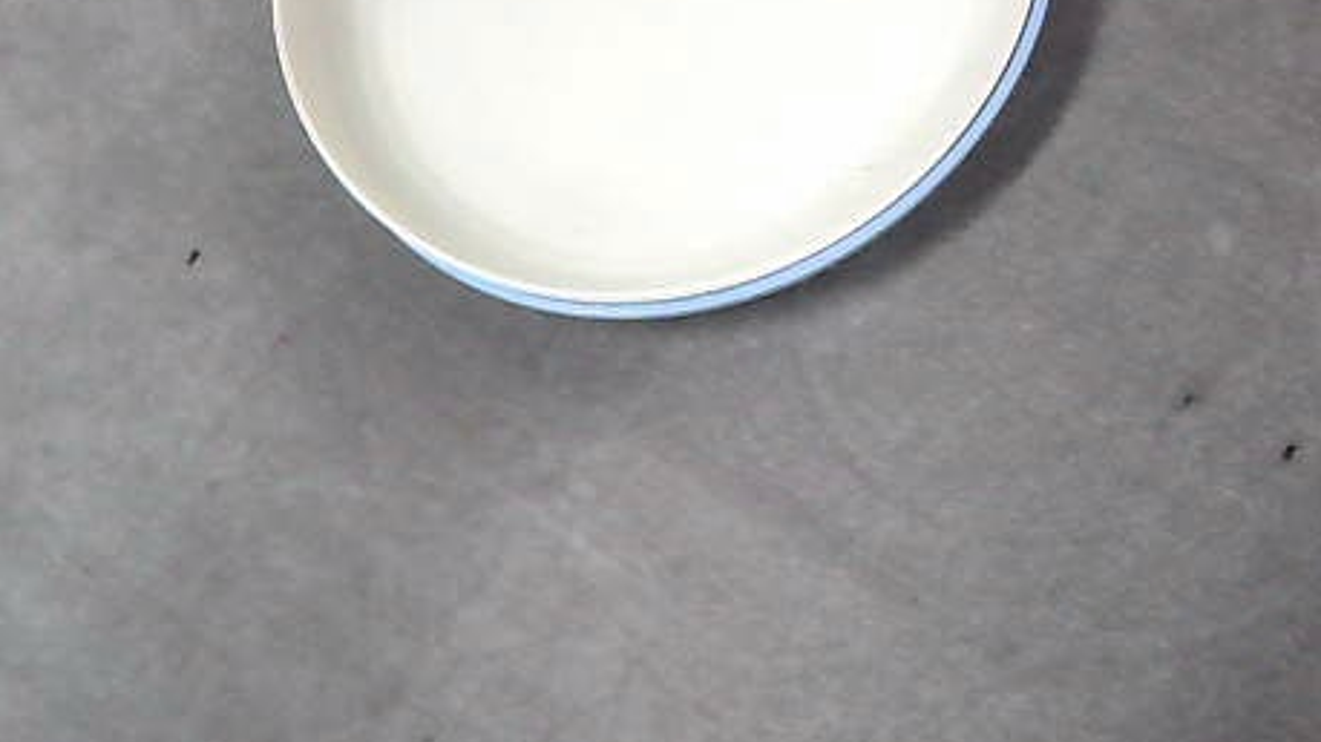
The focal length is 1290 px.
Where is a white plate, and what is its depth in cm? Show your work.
Location: (628, 79)
Edges: (286, 79), (1014, 79)
Apparent span = 1014 - 286 = 728 px
True span ≈ 19.0 cm
Depth = focal length · true span / apparent span = 1290 · 19.0 / 728 = 33.7 cm
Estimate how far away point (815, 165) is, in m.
0.338
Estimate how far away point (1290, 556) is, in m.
0.292
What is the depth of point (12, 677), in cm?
37.2
